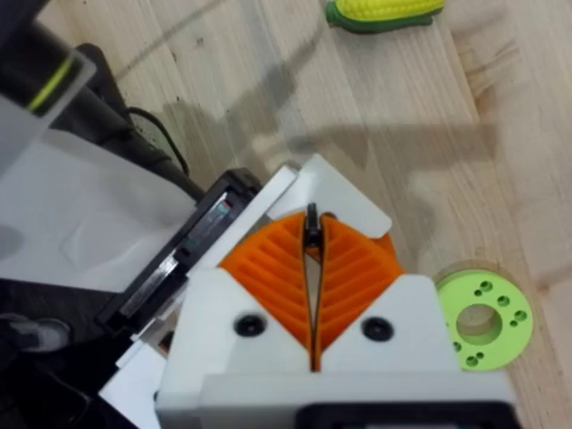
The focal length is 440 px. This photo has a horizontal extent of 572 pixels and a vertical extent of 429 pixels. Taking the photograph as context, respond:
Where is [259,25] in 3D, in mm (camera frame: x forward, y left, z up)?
(373, 23, 163)

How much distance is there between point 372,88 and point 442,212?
0.404 feet

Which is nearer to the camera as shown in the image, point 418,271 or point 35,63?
point 35,63

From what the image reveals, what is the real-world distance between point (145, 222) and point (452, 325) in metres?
0.290

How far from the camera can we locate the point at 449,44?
351 millimetres

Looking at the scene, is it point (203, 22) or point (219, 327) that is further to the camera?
point (203, 22)

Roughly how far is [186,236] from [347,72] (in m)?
0.227

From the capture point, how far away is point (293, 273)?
0.165 meters

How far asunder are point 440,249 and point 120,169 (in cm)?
29.1

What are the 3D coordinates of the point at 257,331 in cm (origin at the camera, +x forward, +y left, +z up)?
(13.8, 0.9, -3.7)

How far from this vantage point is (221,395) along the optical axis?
10.2cm

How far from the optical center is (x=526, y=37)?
0.341m

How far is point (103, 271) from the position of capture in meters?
0.191

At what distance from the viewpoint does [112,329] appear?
0.218 metres

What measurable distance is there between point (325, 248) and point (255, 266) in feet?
0.095

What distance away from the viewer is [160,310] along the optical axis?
0.234 m

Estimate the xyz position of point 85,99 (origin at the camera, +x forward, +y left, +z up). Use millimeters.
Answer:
(219, 100, 57)

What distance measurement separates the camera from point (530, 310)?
35.9cm

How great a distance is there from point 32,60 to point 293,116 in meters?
0.281

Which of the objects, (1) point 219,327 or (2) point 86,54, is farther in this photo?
(2) point 86,54

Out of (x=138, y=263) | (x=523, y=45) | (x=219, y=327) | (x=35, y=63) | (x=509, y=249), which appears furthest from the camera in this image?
(x=509, y=249)

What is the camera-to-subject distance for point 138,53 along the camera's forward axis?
394mm

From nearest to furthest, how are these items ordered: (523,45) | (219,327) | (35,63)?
(35,63) → (219,327) → (523,45)
